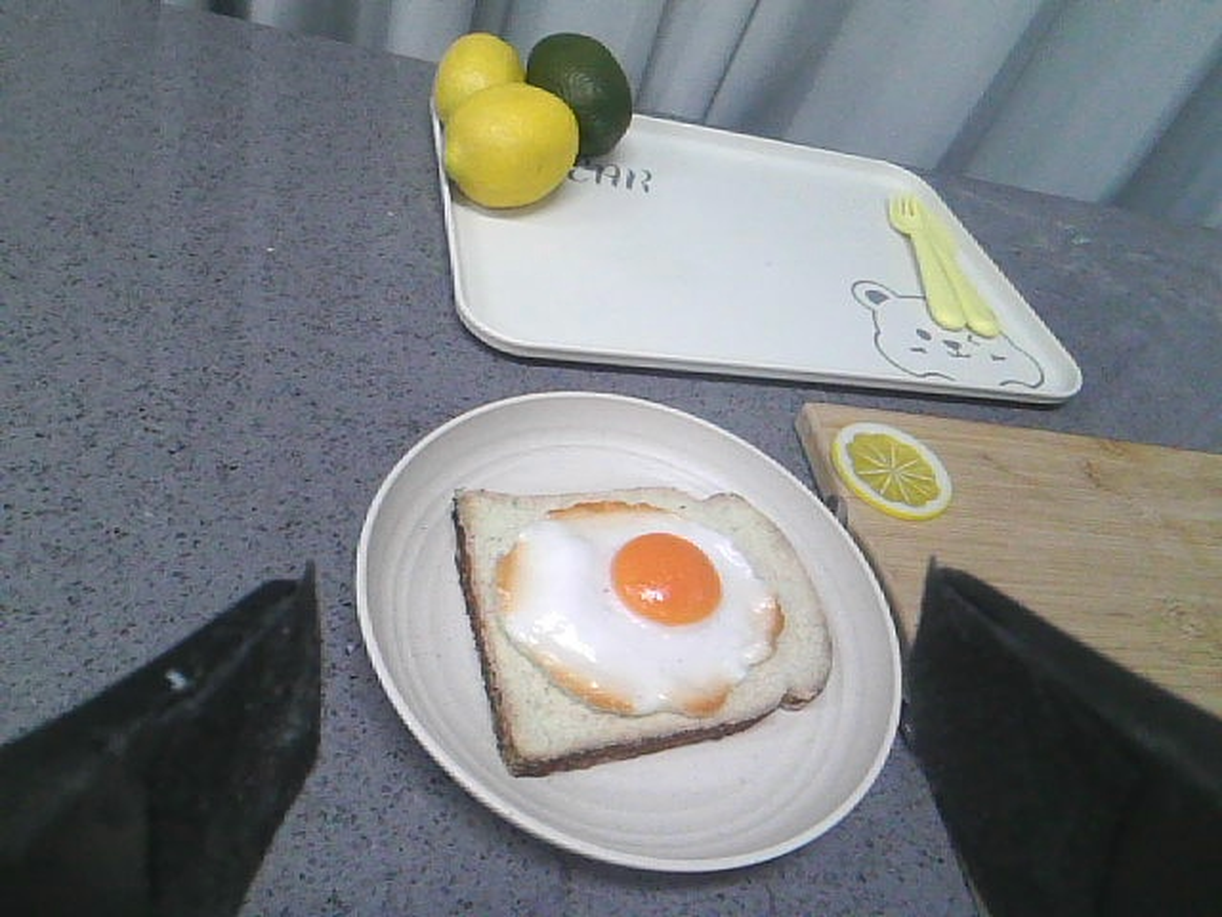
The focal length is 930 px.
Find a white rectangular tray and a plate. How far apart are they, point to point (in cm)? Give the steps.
White rectangular tray: pixel (701, 249), depth: about 57.9 cm
Plate: pixel (728, 803), depth: about 30.8 cm
Offset across the image: about 23.0 cm
Depth offset = 57.9 - 30.8 = 27.1 cm
Distance = sqrt(offset across the image^2 + depth offset^2) = sqrt(23.0^2 + 27.1^2) = 35.5 cm
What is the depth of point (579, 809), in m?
0.291
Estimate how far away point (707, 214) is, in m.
0.611
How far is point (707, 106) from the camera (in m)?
0.730
